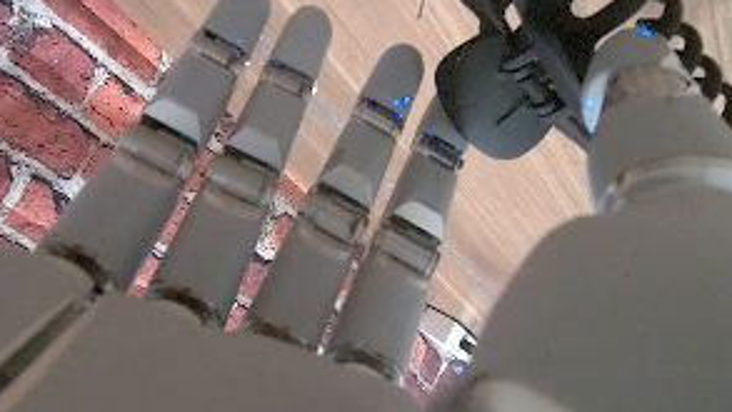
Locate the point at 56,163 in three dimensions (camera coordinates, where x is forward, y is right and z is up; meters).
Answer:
(0.577, -0.342, 0.043)

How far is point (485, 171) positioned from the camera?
0.394 metres

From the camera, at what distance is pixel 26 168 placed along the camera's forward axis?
0.560m

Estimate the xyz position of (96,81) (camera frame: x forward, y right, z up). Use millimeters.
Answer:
(610, -312, 133)

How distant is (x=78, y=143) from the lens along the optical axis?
59.6 cm

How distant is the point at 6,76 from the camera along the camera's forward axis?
56.1 centimetres

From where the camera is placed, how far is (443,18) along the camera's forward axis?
0.889 ft

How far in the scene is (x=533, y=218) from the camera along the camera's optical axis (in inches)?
16.37

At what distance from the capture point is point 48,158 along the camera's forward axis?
574mm

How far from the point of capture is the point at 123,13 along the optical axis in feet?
2.025

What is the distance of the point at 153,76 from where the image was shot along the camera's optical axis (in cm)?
64.5

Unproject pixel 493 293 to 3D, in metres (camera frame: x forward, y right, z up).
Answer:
(0.694, 0.151, -0.098)
